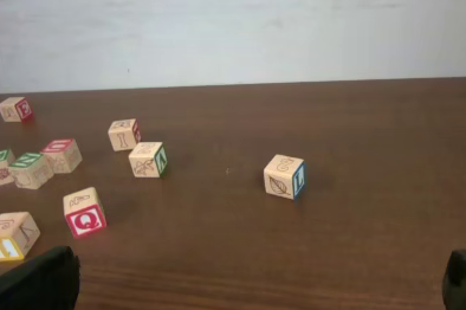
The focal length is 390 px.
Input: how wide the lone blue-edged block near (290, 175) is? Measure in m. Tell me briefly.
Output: Edge to edge, the lone blue-edged block near (290, 175) spans 0.039 m.
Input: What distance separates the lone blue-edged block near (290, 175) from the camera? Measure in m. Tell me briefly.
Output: The camera sees the lone blue-edged block near (290, 175) at a depth of 0.364 m.
